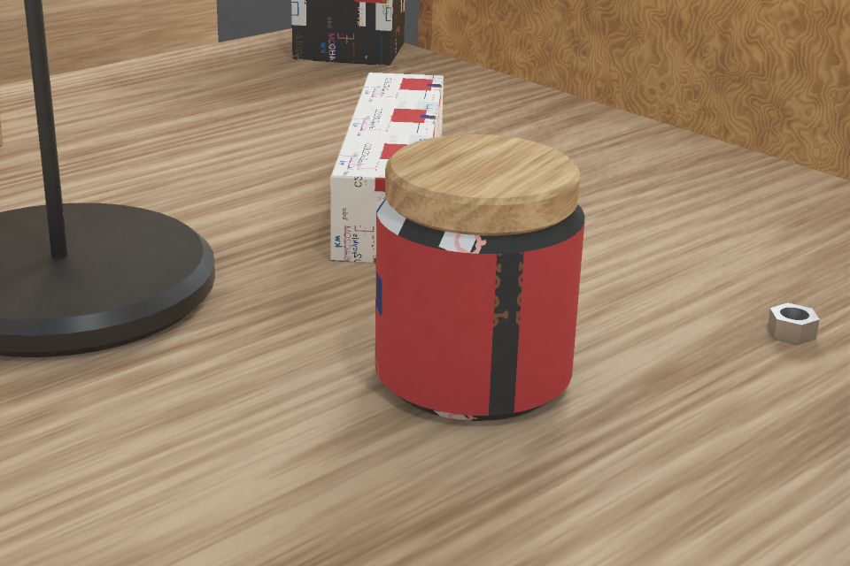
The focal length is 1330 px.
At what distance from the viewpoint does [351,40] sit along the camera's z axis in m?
0.976

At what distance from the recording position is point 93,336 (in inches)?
22.19

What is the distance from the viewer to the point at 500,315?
1.648 feet

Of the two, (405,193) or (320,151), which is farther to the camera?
(320,151)

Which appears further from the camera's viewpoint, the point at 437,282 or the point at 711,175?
the point at 711,175

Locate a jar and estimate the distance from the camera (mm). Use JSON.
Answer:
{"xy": [477, 275], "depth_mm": 495}

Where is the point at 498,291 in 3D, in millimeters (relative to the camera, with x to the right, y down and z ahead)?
(28, 3, 498)

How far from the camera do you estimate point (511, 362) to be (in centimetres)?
51.2

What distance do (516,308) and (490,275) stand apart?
0.70 inches

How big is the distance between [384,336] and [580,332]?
110mm

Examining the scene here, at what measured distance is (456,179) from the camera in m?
0.503

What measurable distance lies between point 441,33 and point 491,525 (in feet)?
2.582

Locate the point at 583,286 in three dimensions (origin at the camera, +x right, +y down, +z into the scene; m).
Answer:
(0.077, 0.002, 0.644)

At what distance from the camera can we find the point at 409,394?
527mm

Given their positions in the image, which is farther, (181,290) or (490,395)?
(181,290)

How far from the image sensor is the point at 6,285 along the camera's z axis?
58.8 centimetres

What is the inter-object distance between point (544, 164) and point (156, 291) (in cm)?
18.4

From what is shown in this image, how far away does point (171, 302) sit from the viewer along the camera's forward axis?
0.585m
